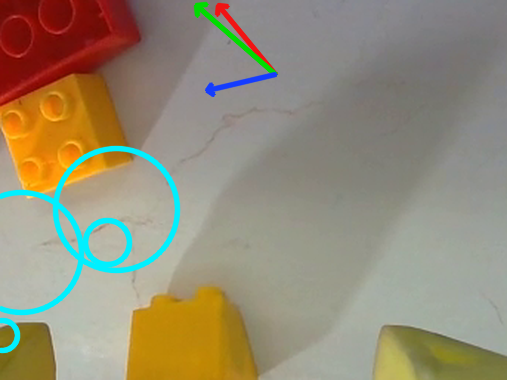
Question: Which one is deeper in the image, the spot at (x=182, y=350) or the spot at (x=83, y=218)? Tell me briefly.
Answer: I'd go with the spot at (x=83, y=218).

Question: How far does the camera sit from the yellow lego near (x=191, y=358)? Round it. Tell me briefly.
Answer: The yellow lego near (x=191, y=358) sits about 17 cm away.

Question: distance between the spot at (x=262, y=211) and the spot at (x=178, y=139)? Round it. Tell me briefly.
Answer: 4 cm or so.

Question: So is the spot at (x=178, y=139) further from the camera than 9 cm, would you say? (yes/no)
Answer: yes

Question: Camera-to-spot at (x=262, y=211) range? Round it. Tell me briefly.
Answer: Close to 19 cm.

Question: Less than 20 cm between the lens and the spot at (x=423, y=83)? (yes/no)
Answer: yes

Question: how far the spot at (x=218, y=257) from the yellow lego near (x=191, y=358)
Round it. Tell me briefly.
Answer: My estimate is 3 cm.

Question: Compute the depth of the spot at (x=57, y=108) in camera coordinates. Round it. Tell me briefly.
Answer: About 17 cm.

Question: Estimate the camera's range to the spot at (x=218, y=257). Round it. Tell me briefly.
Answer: 19 cm or so.

